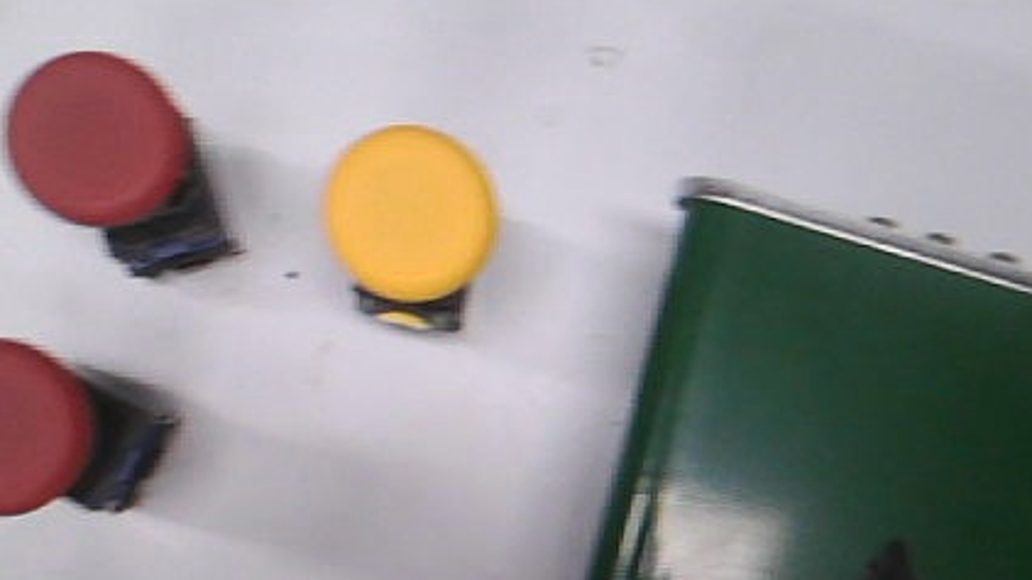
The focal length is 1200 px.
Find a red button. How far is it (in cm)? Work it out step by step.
Location: (96, 135)
Edges: (31, 75), (159, 203)
Size in the image = √((159 - 31)² + (203 - 75)²) = 181 px
Real size ≈ 3.8 cm
Distance = focal length × real size / size in the image = 1200 × 3.8 / 181 = 25.2 cm
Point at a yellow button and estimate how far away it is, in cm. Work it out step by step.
Location: (412, 199)
Edges: (384, 131), (440, 298)
Size in the image = √((440 - 384)² + (298 - 131)²) = 176 px
Real size ≈ 3.8 cm
Distance = focal length × real size / size in the image = 1200 × 3.8 / 176 = 25.9 cm
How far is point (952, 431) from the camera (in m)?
0.268
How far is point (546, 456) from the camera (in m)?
0.334
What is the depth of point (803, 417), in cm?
26.7
